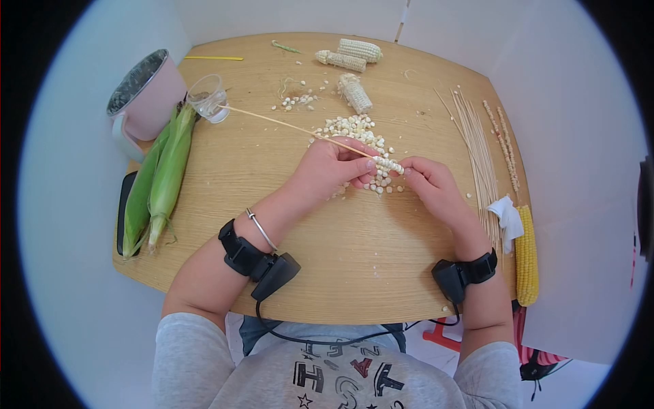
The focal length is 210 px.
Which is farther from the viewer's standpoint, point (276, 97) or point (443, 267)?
point (276, 97)

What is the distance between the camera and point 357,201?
30.5 centimetres

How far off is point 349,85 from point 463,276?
0.35 metres

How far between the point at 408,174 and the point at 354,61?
0.884 feet

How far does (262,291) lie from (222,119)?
0.30 metres

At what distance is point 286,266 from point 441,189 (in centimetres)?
21.2

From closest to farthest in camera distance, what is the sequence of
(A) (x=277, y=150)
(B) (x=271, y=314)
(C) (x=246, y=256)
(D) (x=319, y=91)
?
(C) (x=246, y=256)
(B) (x=271, y=314)
(A) (x=277, y=150)
(D) (x=319, y=91)

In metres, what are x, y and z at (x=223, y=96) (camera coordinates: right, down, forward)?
(-0.200, -0.201, 0.297)

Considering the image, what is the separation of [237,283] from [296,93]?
330mm

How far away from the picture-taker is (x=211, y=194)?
0.952 feet

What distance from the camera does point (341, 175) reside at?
0.23m

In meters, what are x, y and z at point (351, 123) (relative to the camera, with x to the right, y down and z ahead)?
(0.025, -0.140, 0.324)

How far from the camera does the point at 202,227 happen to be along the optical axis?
0.908ft

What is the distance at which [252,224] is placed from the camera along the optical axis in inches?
8.52

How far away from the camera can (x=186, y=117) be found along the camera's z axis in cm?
28.1

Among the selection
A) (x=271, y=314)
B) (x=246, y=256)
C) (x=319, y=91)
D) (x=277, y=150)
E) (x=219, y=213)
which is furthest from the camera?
(x=319, y=91)

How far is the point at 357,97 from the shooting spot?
31.7cm

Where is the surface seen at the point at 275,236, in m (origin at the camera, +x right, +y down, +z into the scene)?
(-0.068, 0.031, 0.227)

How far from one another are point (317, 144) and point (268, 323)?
35.5cm

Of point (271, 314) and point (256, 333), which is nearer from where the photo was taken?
point (271, 314)

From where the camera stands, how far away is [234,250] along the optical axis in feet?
0.69

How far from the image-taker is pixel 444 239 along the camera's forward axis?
0.30 m
